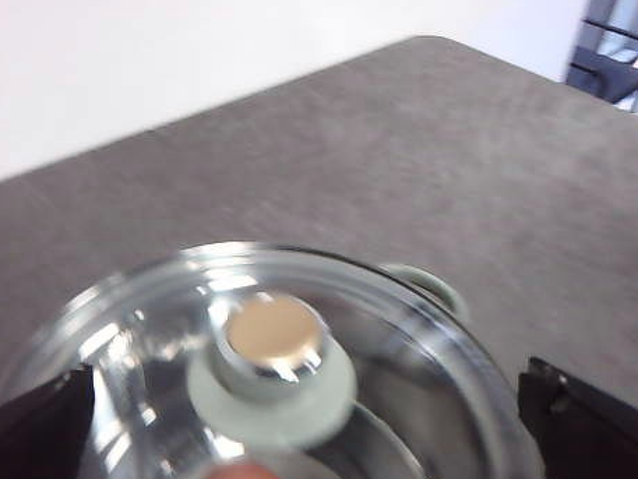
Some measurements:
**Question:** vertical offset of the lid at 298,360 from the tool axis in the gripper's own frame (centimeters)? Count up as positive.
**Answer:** -5.8

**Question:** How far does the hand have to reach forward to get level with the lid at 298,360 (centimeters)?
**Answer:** 10.7

